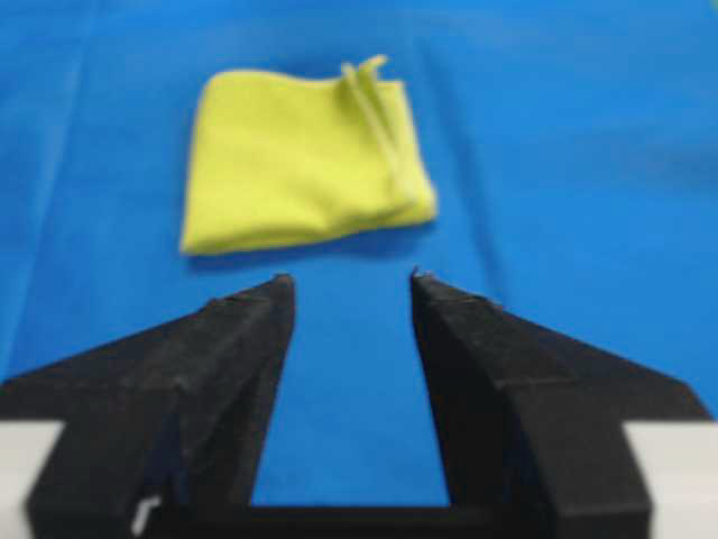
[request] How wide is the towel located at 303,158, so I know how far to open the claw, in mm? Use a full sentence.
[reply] Measured across, the towel located at 303,158 comes to 149 millimeters.
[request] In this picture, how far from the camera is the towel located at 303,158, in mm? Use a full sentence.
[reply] The towel located at 303,158 sits 455 millimeters from the camera.
